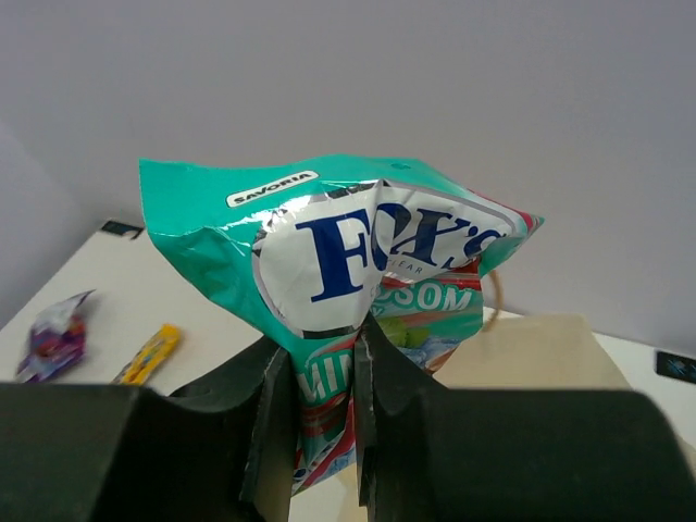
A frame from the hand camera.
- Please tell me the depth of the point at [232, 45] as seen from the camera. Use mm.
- 431 millimetres
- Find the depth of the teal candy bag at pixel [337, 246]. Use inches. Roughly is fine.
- 4 inches
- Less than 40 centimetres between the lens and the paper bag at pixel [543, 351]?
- yes
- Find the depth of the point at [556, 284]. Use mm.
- 516 millimetres
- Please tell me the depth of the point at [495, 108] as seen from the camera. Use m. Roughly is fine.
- 0.37 metres
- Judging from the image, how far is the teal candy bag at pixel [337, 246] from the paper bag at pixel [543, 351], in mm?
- 277 millimetres
